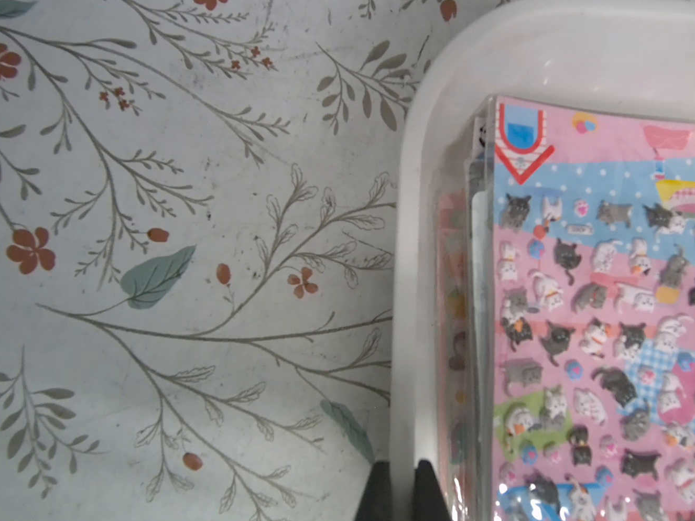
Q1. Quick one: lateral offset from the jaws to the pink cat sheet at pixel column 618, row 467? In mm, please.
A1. 71mm right.

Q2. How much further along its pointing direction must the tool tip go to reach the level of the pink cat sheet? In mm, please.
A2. ~14mm.

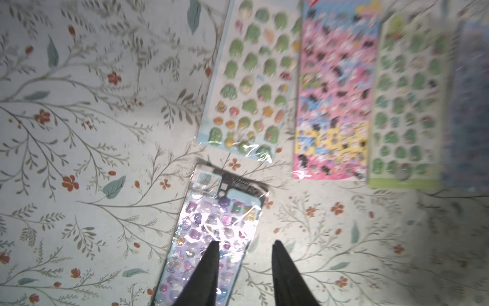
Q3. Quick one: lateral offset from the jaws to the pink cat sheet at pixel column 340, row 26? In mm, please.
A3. 115mm right.

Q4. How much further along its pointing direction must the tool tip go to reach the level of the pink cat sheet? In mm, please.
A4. ~184mm.

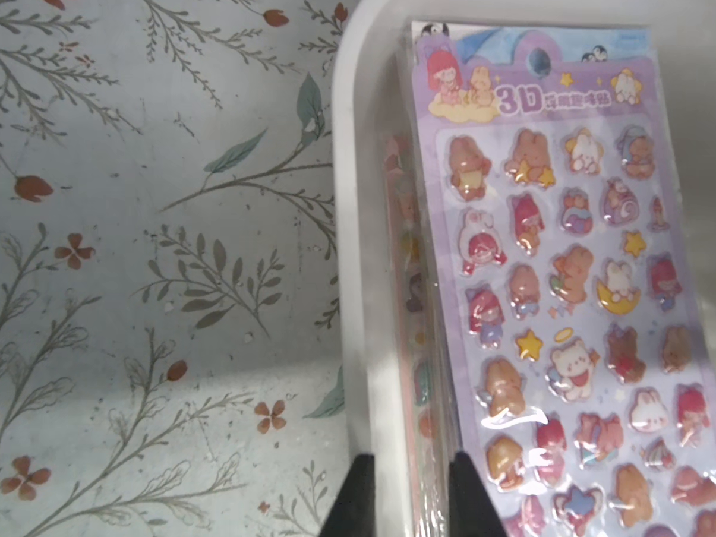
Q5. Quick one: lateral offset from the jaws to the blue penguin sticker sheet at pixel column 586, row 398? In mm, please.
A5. 57mm right.

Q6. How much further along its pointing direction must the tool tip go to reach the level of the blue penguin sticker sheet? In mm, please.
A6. ~33mm.

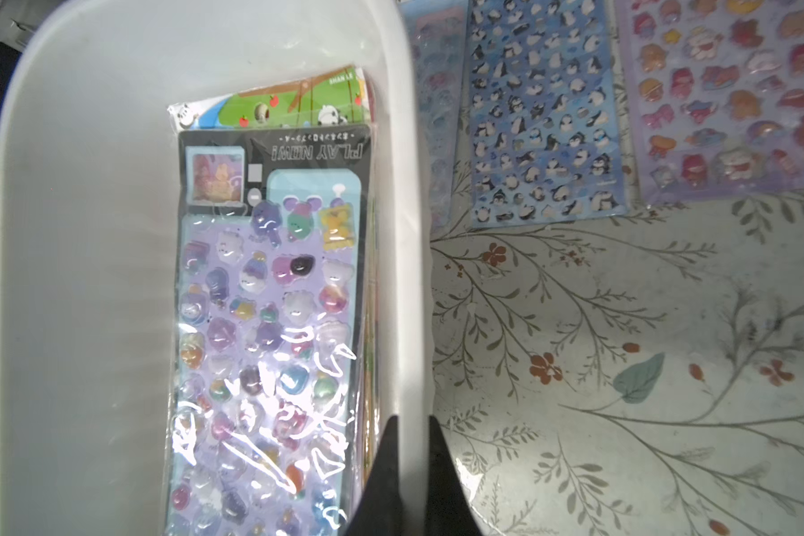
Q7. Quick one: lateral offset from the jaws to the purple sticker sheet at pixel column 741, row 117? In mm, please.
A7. 188mm right.

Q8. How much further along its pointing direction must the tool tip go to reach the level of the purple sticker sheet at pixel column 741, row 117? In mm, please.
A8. ~131mm.

